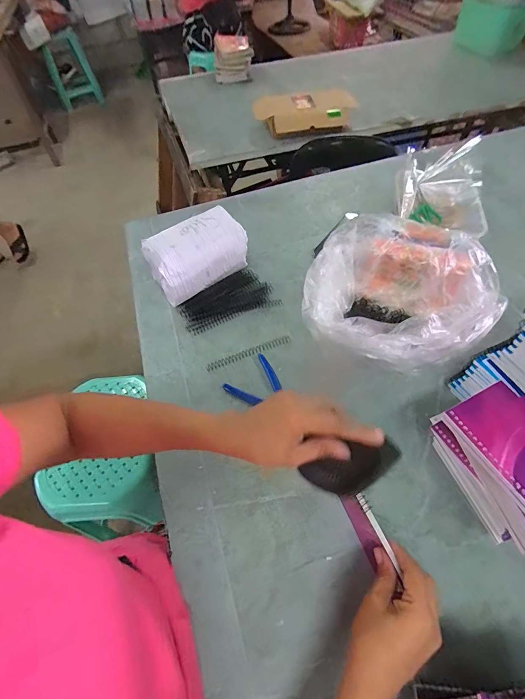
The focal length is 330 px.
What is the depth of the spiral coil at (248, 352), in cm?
56.7
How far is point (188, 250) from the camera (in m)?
0.586
